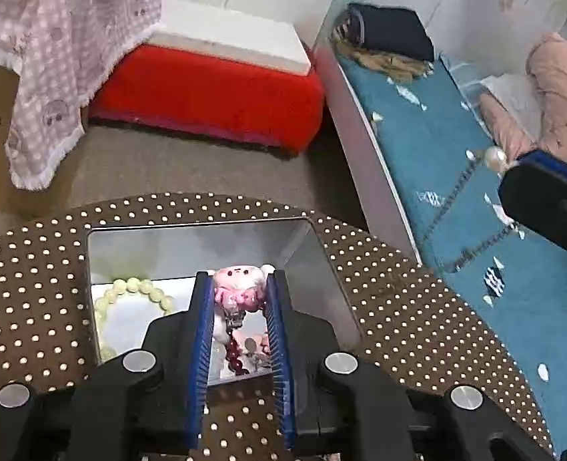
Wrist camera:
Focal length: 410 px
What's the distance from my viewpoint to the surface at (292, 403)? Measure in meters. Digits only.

0.08

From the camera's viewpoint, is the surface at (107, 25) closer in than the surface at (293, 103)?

yes

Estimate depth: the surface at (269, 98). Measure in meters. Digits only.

1.29

